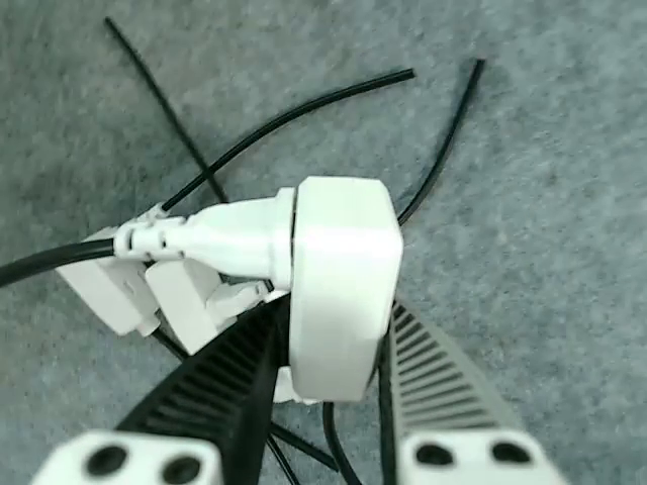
Measured from the camera, pixel (404, 357) is 0.103 m away.
Seen from the camera, pixel (11, 382) lies at a depth of 0.279 m.
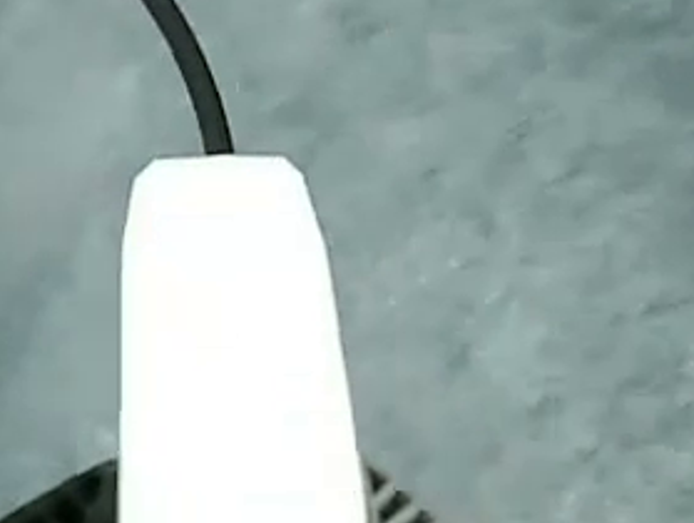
Measured from the camera, pixel (605, 170) is 0.220 m away.
Seen from the camera, pixel (58, 399) lies at a depth of 0.237 m.
